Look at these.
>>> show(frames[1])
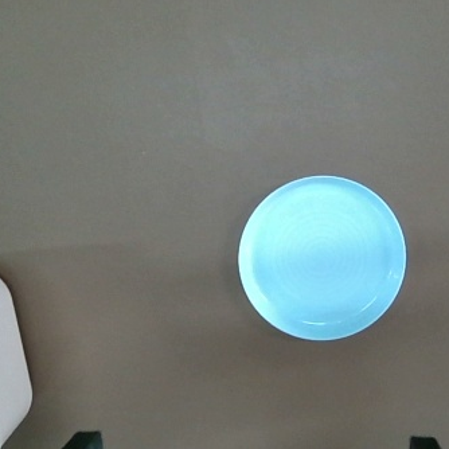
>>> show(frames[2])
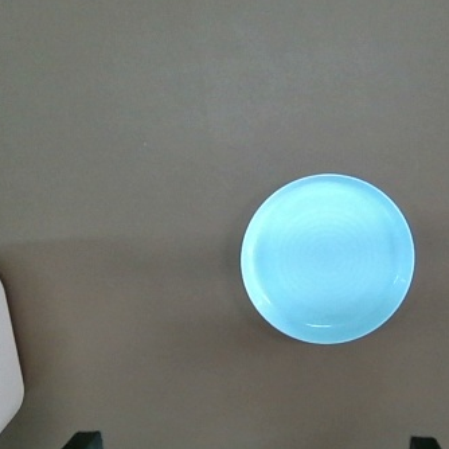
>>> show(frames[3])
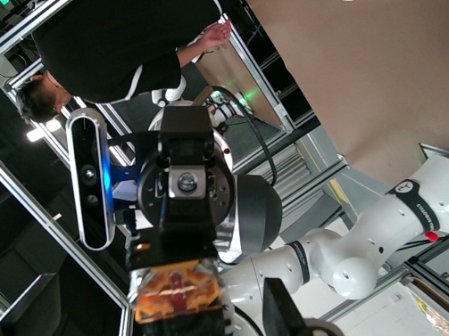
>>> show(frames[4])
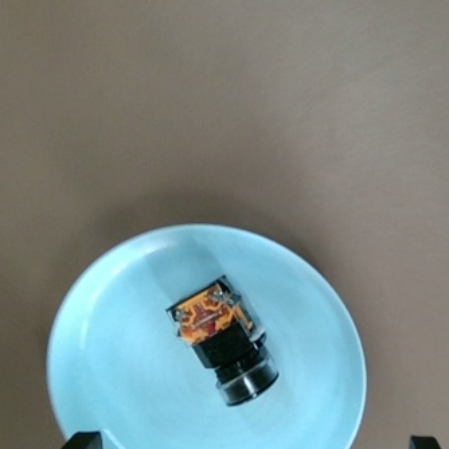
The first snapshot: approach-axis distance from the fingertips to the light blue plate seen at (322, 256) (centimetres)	43
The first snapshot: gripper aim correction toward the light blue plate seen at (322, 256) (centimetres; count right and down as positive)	+4, -1
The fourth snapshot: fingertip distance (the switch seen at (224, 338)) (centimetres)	12
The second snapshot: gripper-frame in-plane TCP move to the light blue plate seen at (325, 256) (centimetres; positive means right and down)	+5, -2
